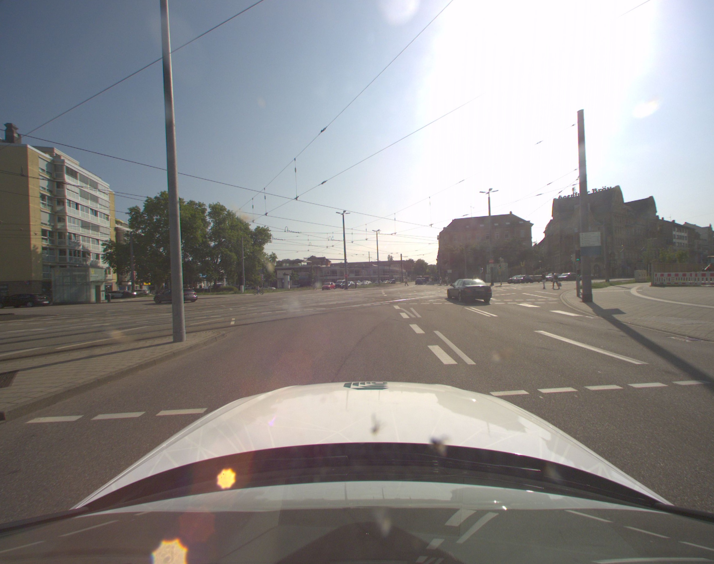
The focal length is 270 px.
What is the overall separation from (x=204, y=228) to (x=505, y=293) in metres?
53.0

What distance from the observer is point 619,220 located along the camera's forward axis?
259 ft

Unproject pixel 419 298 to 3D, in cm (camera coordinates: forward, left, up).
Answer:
(1940, -421, -130)

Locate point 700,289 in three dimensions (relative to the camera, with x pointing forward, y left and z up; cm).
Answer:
(1695, -2151, -58)

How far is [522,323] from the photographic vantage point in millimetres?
9033

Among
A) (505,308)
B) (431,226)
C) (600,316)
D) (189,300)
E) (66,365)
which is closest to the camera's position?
(66,365)

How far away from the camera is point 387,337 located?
7.38m

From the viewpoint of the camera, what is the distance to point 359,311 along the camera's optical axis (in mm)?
12989

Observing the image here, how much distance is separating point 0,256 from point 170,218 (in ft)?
185

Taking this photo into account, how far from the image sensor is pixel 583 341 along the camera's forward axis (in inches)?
252

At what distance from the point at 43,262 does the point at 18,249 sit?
10.0ft

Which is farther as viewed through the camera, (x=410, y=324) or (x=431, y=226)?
(x=431, y=226)

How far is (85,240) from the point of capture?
47.7 metres

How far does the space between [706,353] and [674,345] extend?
78 centimetres

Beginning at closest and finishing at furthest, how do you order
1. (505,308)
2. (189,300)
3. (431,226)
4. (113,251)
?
1. (505,308)
2. (431,226)
3. (189,300)
4. (113,251)

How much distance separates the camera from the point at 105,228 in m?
53.3

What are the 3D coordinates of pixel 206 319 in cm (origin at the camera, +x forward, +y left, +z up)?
(1171, 680, -171)

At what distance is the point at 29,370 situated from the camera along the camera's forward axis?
15.1 feet

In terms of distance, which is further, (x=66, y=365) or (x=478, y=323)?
(x=478, y=323)

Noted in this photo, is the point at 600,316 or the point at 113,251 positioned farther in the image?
the point at 113,251

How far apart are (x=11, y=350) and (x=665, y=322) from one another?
61.1 ft

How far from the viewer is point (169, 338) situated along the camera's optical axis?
7004 mm

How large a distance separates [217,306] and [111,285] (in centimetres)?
5617
